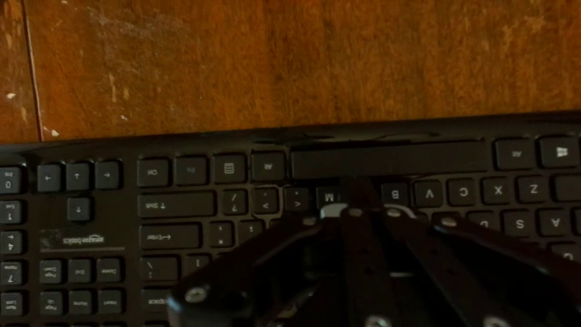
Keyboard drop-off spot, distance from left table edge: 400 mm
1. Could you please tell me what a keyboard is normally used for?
It is normally used for typing text and commands into a computer.
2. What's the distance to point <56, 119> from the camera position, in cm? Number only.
22.6
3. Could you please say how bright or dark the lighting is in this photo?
Fairly dim, with dark shadows
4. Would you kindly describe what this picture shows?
A dark robotic gripper is held over a black keyboard that appears upside down on a brown wooden surface.
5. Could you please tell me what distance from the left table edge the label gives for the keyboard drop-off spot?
400 mm
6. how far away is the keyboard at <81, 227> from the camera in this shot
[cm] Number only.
20.8
